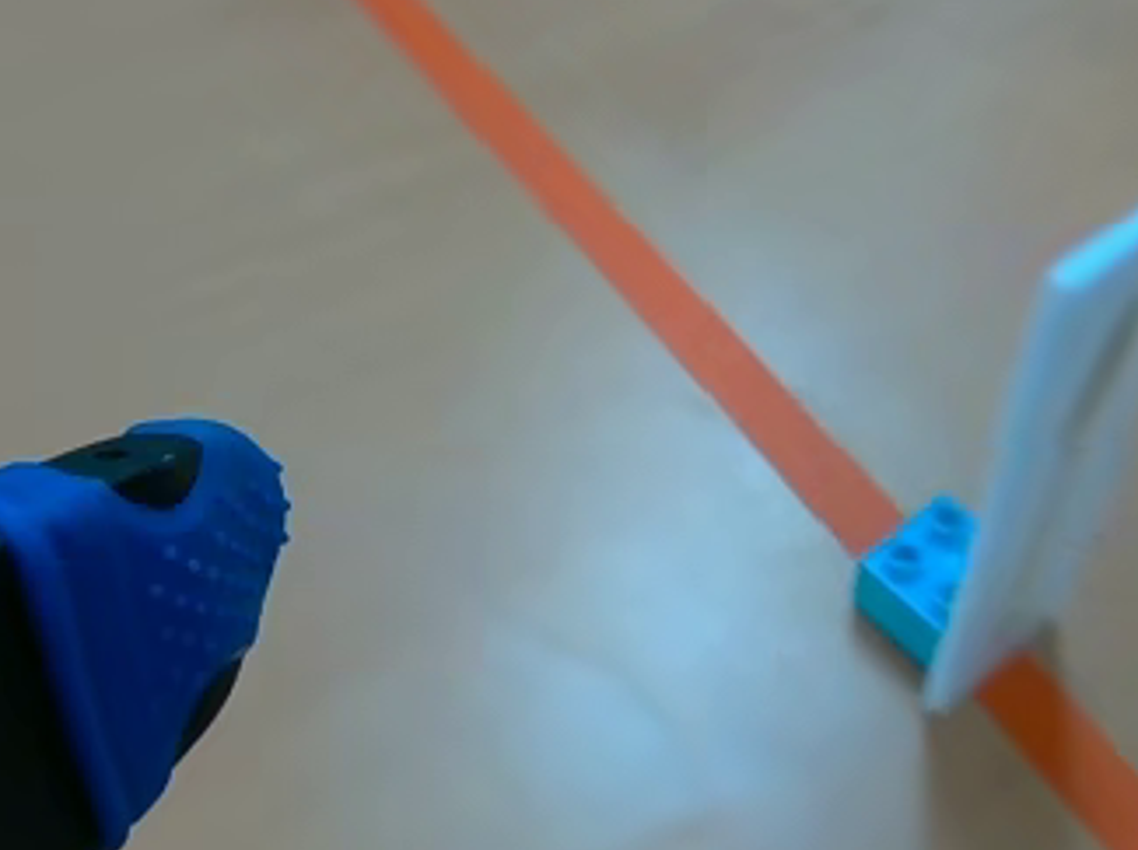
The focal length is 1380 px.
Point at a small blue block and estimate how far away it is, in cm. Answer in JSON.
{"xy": [915, 575], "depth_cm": 33.1}
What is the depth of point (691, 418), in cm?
38.3
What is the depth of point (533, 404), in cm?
38.4
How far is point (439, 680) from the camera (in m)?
0.334
